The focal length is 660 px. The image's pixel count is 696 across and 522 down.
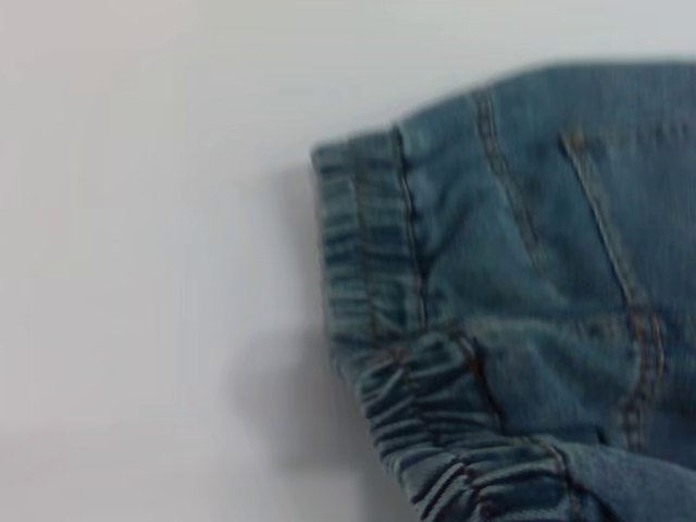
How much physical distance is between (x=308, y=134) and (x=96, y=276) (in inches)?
5.03

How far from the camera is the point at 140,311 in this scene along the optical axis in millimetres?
293

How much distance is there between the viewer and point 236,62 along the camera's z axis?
371 mm

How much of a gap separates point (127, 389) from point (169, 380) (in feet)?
0.06

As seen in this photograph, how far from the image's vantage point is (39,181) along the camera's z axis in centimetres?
32.6

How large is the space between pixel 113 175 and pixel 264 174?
2.92 inches

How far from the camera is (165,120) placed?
349mm

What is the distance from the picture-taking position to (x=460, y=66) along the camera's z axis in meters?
0.38

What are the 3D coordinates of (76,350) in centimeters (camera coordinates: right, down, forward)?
(-11.1, 3.7, 28.2)

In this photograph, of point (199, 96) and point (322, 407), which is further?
point (199, 96)

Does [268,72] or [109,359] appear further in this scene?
[268,72]

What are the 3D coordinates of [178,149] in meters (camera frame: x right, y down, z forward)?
(-0.083, -0.059, 0.340)

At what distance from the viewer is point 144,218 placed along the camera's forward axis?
31.8 cm

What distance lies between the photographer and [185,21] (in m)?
0.39

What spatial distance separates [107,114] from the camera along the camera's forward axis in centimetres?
35.0

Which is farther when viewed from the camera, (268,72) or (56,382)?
(268,72)

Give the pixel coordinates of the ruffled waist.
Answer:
(370, 272)
